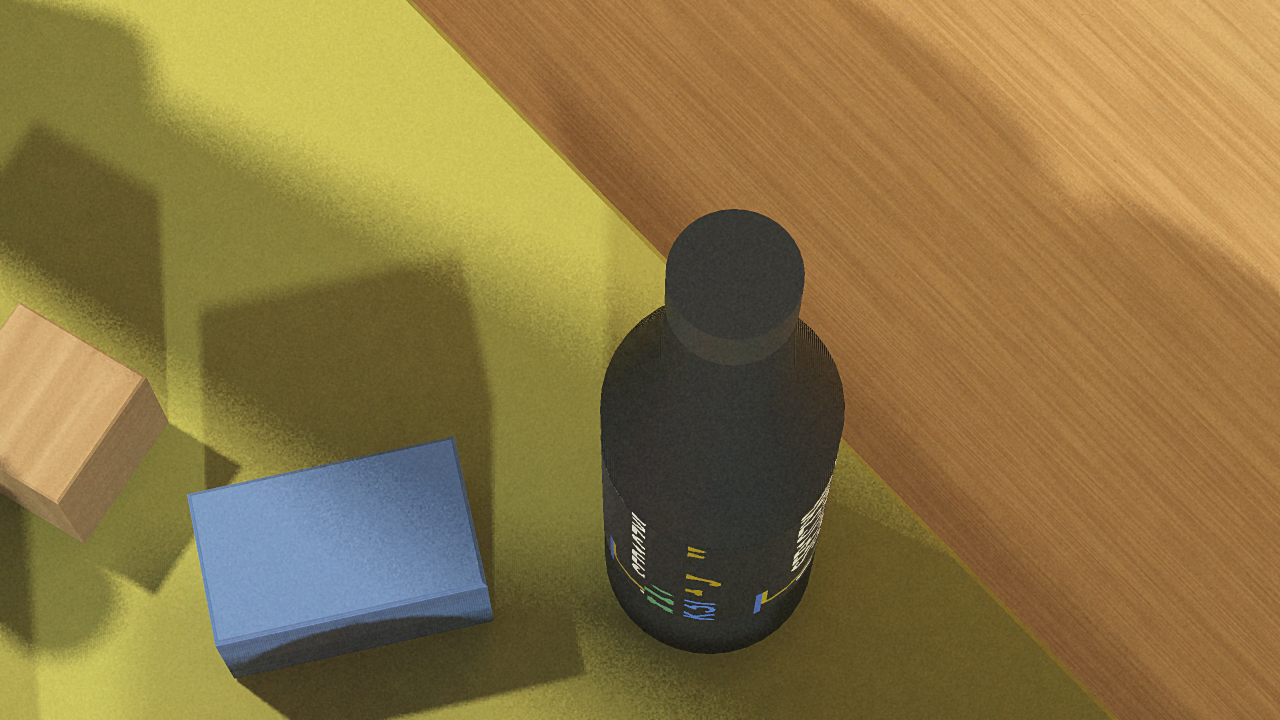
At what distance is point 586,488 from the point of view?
0.86m

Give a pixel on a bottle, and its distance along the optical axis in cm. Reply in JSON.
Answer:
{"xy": [719, 441], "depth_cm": 68.4}

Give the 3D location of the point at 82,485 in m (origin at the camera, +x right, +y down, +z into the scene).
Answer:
(-0.156, 0.035, 0.821)

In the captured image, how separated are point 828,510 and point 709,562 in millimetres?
117

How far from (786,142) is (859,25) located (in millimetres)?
154

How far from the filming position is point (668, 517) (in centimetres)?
71.5

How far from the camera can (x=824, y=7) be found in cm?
104.9

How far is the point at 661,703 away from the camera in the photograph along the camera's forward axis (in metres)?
0.84

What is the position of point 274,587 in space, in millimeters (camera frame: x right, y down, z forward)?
(-100, 62, 803)

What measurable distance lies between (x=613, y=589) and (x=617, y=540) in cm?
6.5

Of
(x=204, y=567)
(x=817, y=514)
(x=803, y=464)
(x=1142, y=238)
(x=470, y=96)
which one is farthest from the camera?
(x=1142, y=238)

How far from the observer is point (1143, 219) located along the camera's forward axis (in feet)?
3.13

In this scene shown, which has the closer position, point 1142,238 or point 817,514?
point 817,514

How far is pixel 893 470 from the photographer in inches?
54.67

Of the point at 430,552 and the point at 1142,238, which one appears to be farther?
the point at 1142,238

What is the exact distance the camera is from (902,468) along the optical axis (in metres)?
1.37

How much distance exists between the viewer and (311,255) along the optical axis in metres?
0.88

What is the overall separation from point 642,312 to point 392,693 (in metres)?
0.14
